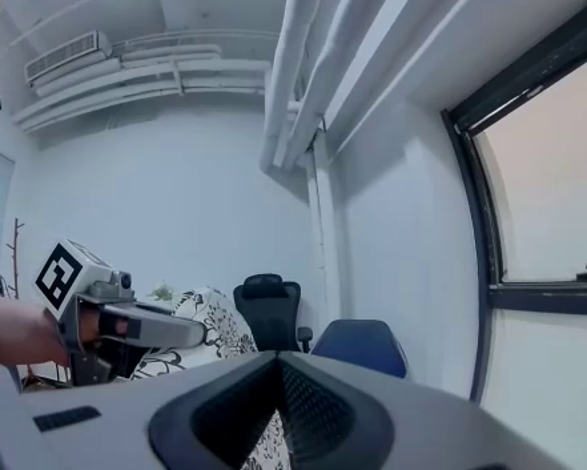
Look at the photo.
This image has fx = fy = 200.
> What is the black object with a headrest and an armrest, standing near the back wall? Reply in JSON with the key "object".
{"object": "office chair"}
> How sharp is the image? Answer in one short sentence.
The image is somewhat soft and blurry, especially in the gripper parts close to the camera.
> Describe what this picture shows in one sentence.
A wide-angle view from a gripper shows a white room with exposed pipes, chairs, patterned black-and-white fabric, a dark-framed window, and a hand holding another device with a black-and-white square marker at the left.
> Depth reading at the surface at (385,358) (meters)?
0.750 m.
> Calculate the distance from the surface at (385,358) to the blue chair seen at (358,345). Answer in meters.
0.135 m.
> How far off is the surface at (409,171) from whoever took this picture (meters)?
0.856 m.
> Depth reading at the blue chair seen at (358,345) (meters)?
0.834 m.
